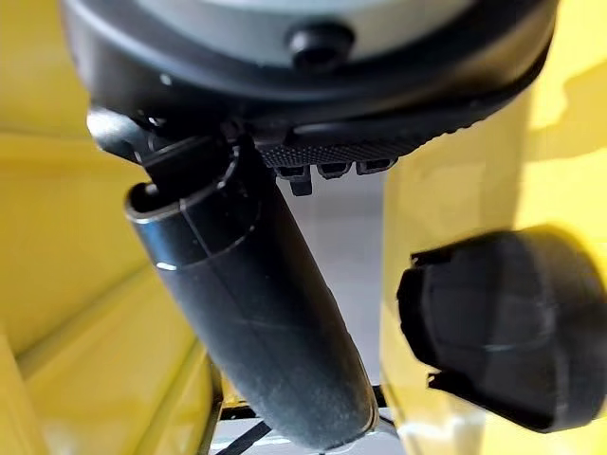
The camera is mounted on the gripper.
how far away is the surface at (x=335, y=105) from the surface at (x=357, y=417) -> 0.085 metres
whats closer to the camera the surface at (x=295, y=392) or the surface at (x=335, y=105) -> The surface at (x=335, y=105)
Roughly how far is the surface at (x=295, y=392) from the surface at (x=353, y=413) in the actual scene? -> 0.021 metres
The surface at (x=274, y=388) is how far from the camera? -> 0.074 metres
